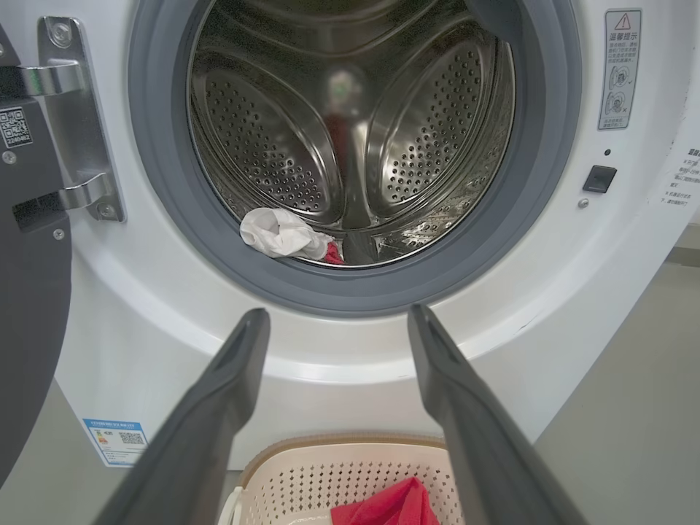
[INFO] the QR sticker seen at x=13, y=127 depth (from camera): 19.9 cm.
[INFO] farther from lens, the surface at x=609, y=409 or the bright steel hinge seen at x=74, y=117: The surface at x=609, y=409.
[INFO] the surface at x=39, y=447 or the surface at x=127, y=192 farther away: The surface at x=39, y=447.
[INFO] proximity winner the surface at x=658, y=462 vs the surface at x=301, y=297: The surface at x=301, y=297.
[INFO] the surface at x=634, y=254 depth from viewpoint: 31.0 cm.
